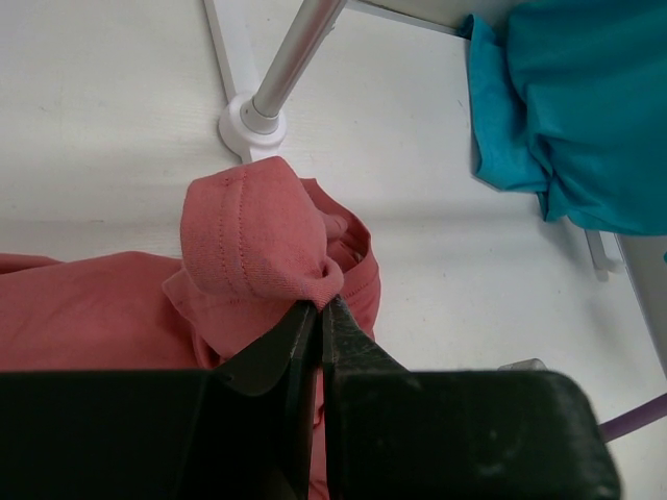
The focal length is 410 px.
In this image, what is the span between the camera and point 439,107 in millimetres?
528

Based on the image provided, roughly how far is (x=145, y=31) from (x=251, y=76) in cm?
10.2

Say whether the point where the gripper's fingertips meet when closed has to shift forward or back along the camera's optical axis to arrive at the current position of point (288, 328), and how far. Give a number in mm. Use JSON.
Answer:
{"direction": "back", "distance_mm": 44}

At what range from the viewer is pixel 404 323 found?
410mm

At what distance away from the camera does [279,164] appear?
0.509 ft

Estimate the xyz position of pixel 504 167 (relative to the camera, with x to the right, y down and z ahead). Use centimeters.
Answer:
(21.9, -11.5, 52.8)

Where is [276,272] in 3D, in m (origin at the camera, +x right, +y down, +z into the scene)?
(-0.020, 0.005, 0.137)

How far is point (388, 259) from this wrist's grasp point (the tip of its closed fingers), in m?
0.280

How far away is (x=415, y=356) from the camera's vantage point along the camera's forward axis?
1.327ft

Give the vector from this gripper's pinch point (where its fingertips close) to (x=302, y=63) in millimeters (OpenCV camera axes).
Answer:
(-19, -156, 145)

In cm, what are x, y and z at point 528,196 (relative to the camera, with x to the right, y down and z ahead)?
(26.6, -8.3, 56.1)

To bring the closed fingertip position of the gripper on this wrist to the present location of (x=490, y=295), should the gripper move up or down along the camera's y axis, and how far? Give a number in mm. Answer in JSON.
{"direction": "down", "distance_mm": 30}

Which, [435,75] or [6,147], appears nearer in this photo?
[6,147]

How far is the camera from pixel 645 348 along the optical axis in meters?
0.587

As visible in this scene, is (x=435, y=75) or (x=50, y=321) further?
(x=435, y=75)

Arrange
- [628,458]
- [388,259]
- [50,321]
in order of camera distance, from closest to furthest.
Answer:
[50,321]
[388,259]
[628,458]

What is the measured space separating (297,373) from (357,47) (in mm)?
495

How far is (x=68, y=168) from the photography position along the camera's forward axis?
1.018ft

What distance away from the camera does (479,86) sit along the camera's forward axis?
0.574 m

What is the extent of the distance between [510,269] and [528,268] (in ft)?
0.117

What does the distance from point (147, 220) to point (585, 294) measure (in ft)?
1.811

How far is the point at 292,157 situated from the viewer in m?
0.404

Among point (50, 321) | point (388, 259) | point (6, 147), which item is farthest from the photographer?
point (388, 259)

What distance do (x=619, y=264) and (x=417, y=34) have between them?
0.432 metres

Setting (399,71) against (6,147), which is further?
(399,71)

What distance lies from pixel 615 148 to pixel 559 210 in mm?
97

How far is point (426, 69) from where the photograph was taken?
53.8cm
